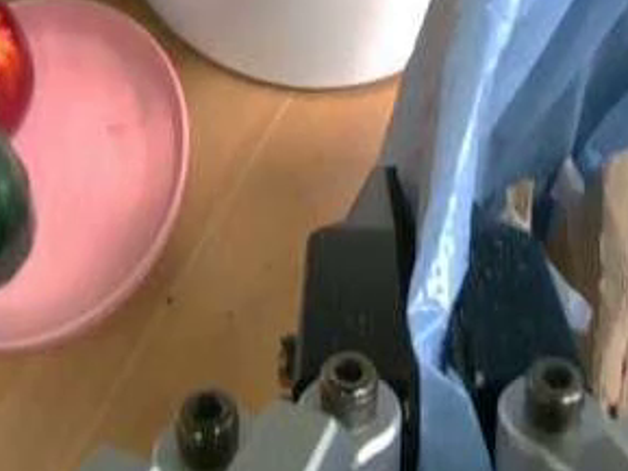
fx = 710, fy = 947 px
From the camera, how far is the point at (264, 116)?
21.4 inches.
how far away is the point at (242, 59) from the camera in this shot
21.1 inches.
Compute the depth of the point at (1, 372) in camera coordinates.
18.4 inches.
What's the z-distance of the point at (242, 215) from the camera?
20.2 inches.
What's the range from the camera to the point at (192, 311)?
19.2 inches.
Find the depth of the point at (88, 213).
19.5 inches.
